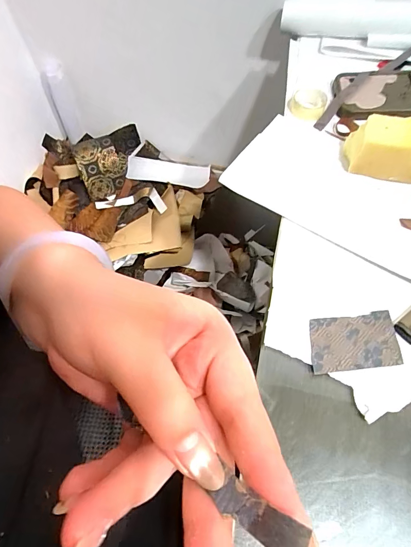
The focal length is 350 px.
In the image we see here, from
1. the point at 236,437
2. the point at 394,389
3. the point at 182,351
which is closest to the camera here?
the point at 236,437

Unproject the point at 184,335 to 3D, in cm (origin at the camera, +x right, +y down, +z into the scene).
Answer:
(-1.0, 2.9, 15.8)

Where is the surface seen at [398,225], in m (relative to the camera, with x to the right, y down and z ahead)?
(0.193, -0.048, 0.345)

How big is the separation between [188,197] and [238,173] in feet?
1.433

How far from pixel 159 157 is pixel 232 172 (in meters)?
0.511

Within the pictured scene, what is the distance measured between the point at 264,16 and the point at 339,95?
0.195 m

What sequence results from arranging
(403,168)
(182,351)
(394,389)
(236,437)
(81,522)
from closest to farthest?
(81,522)
(236,437)
(182,351)
(394,389)
(403,168)

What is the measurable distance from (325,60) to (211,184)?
0.338m

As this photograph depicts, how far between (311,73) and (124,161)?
0.482 metres

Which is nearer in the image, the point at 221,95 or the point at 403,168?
the point at 403,168

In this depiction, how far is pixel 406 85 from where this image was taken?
1.394 feet

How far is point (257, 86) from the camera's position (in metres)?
0.626

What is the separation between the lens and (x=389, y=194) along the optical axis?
360mm

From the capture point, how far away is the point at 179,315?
0.524 feet

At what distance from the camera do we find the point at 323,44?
0.479 metres

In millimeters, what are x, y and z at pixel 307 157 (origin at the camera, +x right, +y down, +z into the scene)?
(116, -132, 394)

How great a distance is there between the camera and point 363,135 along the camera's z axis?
0.354 metres

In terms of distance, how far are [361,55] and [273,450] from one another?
558mm

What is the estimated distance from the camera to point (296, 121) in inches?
16.19

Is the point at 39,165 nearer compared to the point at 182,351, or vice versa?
the point at 182,351

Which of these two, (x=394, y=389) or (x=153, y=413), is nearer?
(x=153, y=413)

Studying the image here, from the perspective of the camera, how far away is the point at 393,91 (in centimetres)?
42.6

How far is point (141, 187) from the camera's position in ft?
2.665
